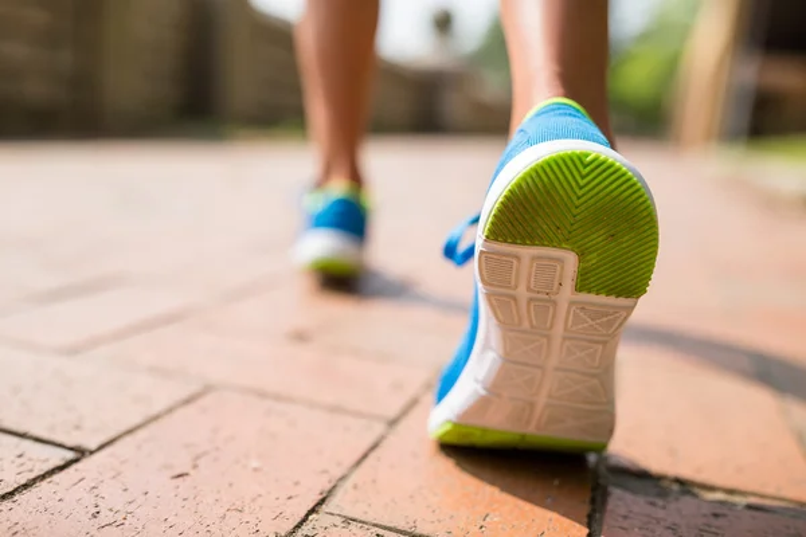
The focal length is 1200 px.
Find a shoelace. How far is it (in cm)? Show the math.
Pixel: (457, 239)
Edge pixels: (453, 261), (470, 216)
Span in the image = sqrt((470 - 453)^2 + (261 - 216)^2) = 48 px
True span: about 2.7 cm
Depth = focal length * true span / span in the image = 1200 * 2.7 / 48 = 67.5 cm
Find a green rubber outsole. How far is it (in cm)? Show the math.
Pixel: (583, 219)
Edge pixels: (513, 181), (654, 258)
Span in the image = sqrt((654 - 513)^2 + (258 - 181)^2) = 161 px
True span: about 7.8 cm
Depth = focal length * true span / span in the image = 1200 * 7.8 / 161 = 58.1 cm
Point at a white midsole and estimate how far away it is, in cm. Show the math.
Pixel: (539, 330)
Edge pixels: (533, 432), (547, 142)
Span in the image = sqrt((547 - 533)^2 + (432 - 142)^2) = 290 px
True span: about 15.1 cm
Depth = focal length * true span / span in the image = 1200 * 15.1 / 290 = 62.5 cm
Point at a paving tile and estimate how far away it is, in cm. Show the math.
Pixel: (276, 369)
Edge pixels: (93, 353), (418, 391)
Span in the image = sqrt((418 - 93)^2 + (391 - 353)^2) = 327 px
True span: about 21.9 cm
Depth = focal length * true span / span in the image = 1200 * 21.9 / 327 = 80.4 cm
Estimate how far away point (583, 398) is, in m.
0.638
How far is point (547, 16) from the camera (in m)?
0.670
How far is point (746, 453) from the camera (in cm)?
71.5
